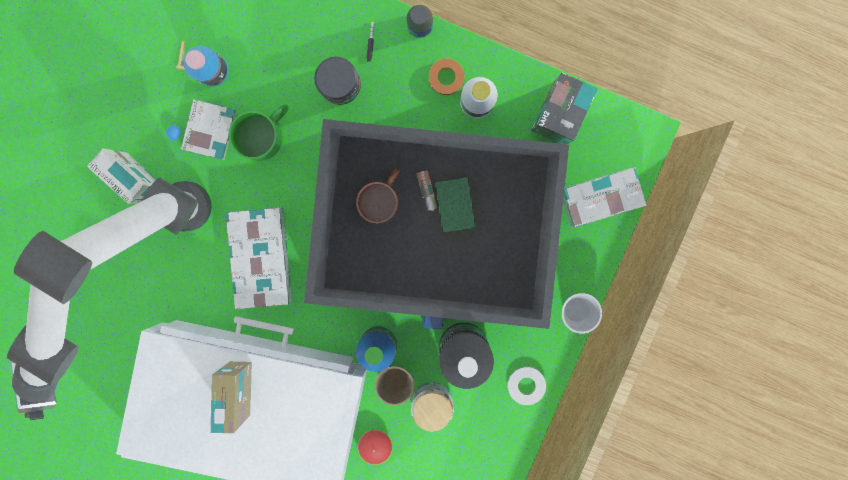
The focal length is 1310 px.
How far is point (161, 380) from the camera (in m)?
2.187
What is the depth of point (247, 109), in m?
2.344
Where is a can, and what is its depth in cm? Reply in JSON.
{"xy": [337, 80], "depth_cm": 223.2}
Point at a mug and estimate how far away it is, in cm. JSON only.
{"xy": [378, 200], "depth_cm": 233.9}
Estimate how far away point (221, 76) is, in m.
2.295
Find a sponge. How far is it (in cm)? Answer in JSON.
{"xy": [455, 204], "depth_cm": 231.0}
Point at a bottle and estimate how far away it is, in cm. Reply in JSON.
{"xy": [205, 66], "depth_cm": 219.6}
